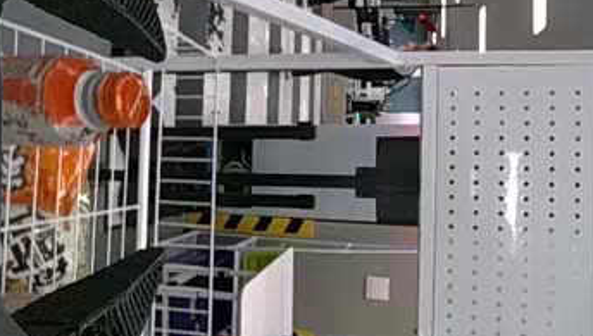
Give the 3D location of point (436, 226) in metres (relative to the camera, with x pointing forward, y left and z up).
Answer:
(0.400, -0.152, -0.063)

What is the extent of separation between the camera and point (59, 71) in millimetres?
249

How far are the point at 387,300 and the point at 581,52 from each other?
1.91 m

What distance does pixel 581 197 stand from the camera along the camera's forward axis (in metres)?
0.37

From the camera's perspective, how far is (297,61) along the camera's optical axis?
44.3 cm

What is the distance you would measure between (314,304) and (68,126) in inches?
83.08

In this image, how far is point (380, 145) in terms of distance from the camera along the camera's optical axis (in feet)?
4.76

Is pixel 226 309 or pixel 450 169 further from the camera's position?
pixel 226 309

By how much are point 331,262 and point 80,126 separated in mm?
2011

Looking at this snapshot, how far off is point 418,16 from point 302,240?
5877mm

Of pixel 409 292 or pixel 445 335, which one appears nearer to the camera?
pixel 445 335

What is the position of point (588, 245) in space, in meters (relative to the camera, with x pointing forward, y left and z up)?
(0.370, -0.301, -0.080)

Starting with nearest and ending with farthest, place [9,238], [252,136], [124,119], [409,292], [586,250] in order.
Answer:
[124,119], [586,250], [9,238], [252,136], [409,292]

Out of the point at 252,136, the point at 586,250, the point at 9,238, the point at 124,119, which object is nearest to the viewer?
the point at 124,119

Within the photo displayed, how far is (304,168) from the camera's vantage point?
2200 millimetres

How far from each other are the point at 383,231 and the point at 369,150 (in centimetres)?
46.6

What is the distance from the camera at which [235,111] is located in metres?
3.08

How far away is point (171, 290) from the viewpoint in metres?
1.35

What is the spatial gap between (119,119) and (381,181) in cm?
116.0

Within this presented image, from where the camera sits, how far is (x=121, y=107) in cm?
24.8

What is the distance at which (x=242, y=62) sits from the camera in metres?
0.46

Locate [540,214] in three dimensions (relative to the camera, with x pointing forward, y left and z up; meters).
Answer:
(0.379, -0.256, -0.049)

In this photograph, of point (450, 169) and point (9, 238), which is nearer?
point (450, 169)
